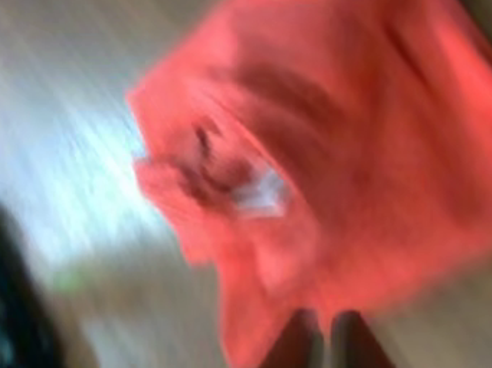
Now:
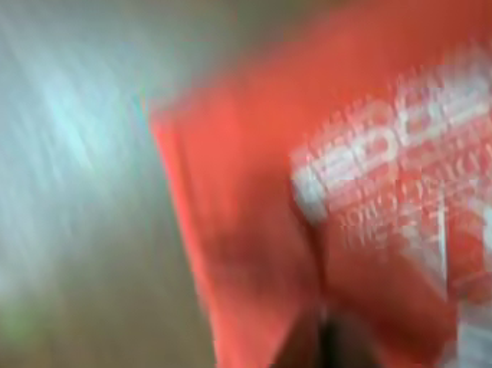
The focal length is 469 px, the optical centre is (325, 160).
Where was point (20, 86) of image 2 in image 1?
[51, 105]
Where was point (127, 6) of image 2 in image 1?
[111, 36]
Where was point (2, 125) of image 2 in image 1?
[41, 134]
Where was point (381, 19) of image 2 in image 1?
[239, 0]
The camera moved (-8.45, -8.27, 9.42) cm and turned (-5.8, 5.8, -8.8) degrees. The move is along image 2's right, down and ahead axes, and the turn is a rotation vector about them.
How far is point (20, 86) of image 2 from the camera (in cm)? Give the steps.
Same point in image 1: (51, 105)
Lens distortion: small
With the camera's turn undone = (51, 105) rotated by (5.8, -5.8, 8.8) degrees = (-7, 1)
Disparity in y = 1 − 86 = -85 px
Pixels from centre = 1 − 160 = -159 px
Depth = (focal length × move down − pixels from centre × move ahead) ÷ disparity = (469 × (-8.27) − (-159) × 9.42) ÷ (-85) = (-3878.63 − (-1497.78)) ÷ (-85) = -2380.85 ÷ (-85) = 28.0 cm
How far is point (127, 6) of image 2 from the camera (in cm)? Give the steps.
Same point in image 1: (111, 36)
Lens distortion: small
With the camera's turn undone = (111, 36) rotated by (5.8, -5.8, 8.8) degrees = (69, -63)
Disparity in y = -63 − 6 = -69 px
Pixels from centre = -63 − 160 = -223 px
Depth = (focal length × move down − pixels from centre × move ahead) ÷ disparity = (469 × (-8.27) − (-223) × 9.42) ÷ (-69) = (-3878.63 − (-2100.66)) ÷ (-69) = -1777.97 ÷ (-69) = 25.8 cm
